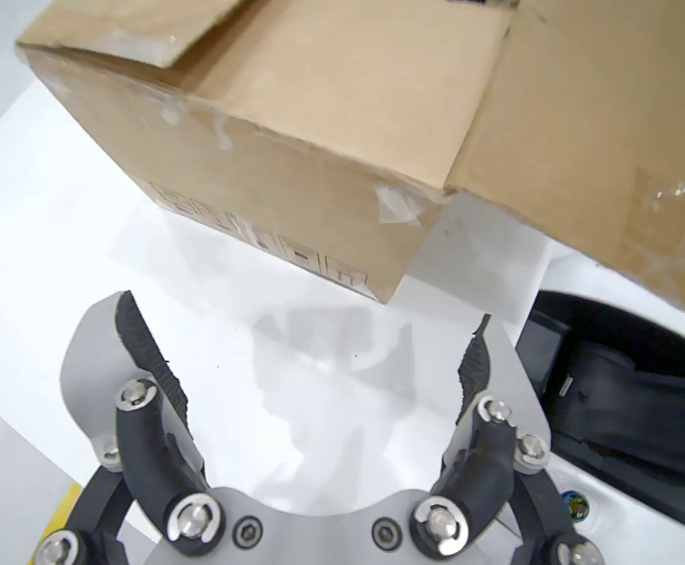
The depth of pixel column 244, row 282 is 28 centimeters.
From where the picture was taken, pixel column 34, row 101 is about 34 centimeters away.
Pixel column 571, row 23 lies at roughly 16 centimeters from the camera.
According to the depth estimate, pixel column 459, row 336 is 27 centimeters from the camera.
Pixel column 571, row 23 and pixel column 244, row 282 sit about 26 centimeters from each other.
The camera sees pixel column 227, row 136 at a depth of 15 centimeters.
